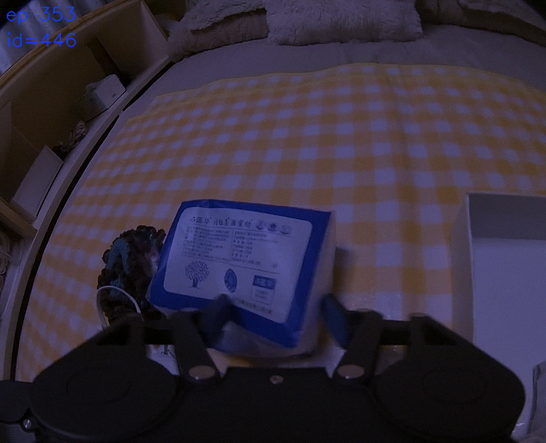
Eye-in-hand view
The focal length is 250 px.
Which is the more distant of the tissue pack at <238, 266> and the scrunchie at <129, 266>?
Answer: scrunchie
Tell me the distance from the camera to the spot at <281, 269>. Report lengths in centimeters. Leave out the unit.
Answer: 13.9
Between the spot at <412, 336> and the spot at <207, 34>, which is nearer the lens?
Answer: spot at <412, 336>
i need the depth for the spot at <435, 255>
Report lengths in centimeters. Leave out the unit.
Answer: 16.2
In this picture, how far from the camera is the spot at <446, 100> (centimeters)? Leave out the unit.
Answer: 23.4
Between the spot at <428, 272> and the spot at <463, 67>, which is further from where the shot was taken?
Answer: spot at <463, 67>
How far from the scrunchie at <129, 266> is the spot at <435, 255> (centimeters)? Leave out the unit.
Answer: 23.2
